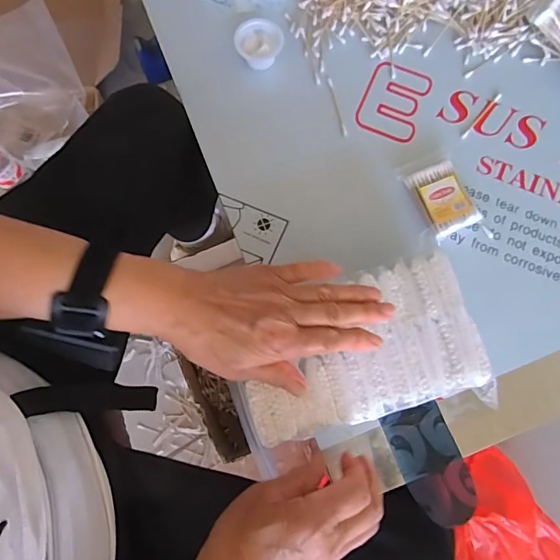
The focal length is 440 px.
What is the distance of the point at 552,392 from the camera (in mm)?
433

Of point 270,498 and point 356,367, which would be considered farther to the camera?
point 356,367

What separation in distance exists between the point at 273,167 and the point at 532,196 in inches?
11.41

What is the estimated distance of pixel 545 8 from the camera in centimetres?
47.3

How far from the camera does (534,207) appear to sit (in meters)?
0.48

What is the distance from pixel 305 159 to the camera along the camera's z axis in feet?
1.66

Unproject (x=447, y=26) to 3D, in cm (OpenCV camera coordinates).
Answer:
(19.5, -29.5, 51.3)

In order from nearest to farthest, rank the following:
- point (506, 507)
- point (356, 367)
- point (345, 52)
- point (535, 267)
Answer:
point (356, 367), point (535, 267), point (345, 52), point (506, 507)

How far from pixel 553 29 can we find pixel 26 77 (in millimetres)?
921

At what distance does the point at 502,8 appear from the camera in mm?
498

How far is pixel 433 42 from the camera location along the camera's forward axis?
0.52 meters

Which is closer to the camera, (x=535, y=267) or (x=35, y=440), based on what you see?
(x=35, y=440)

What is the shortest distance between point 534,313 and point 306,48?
390mm

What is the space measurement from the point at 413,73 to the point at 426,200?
166 millimetres

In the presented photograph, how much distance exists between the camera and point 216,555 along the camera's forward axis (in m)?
0.29

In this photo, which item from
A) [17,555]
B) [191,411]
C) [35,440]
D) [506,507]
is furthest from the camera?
[191,411]

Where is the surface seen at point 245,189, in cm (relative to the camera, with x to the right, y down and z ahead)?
(-4.0, -10.7, 51.9)

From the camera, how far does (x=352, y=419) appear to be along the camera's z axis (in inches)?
14.44

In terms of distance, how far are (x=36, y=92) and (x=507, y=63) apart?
2.912ft

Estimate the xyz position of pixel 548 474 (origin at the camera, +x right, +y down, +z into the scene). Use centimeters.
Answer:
(52.1, 37.9, 85.7)

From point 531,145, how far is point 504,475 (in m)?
0.49

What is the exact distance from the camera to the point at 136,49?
94.7 cm

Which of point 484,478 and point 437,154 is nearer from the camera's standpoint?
point 437,154
